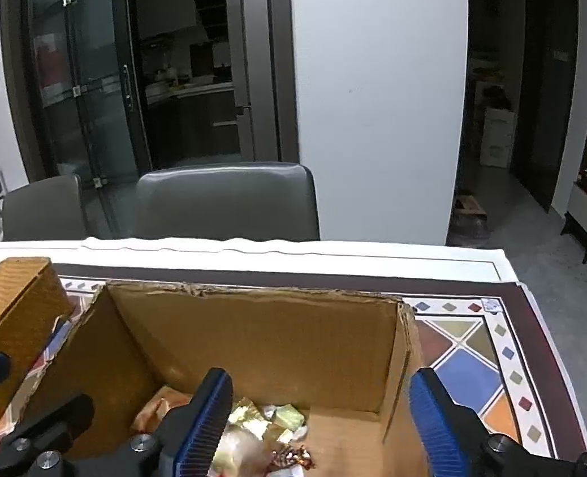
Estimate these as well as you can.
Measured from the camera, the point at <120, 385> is 25.1cm away.
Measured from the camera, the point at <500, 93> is 274.1cm away.
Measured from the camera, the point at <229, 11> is 123.9cm away.
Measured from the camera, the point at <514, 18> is 227.4cm away.
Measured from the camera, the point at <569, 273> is 151.8cm away.
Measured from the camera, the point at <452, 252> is 51.5cm away.
